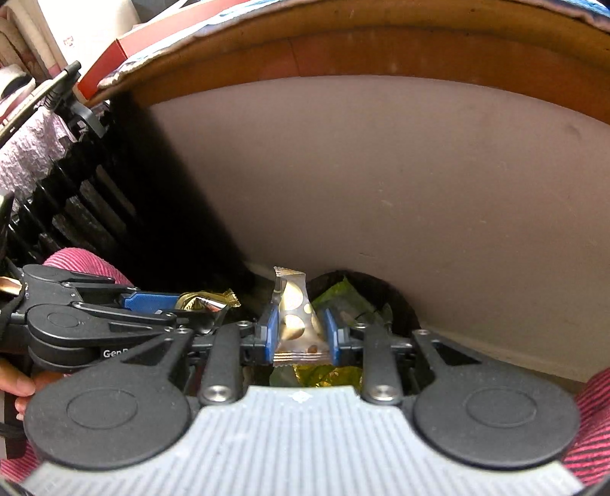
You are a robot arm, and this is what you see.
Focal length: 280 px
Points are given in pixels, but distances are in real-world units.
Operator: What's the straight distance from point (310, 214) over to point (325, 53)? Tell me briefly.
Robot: About 26.2 cm, straight-line.
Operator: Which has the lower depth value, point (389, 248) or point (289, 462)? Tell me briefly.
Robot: Point (289, 462) is closest.
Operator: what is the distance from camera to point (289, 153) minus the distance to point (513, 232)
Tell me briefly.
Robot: It's 10.0 cm deeper.
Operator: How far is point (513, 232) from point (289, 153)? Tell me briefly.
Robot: roughly 28.0 cm
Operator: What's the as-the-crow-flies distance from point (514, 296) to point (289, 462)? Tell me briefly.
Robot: 40.5 cm
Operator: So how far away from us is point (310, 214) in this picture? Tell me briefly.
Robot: That's 42.7 cm.
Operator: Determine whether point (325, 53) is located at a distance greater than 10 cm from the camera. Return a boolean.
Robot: True
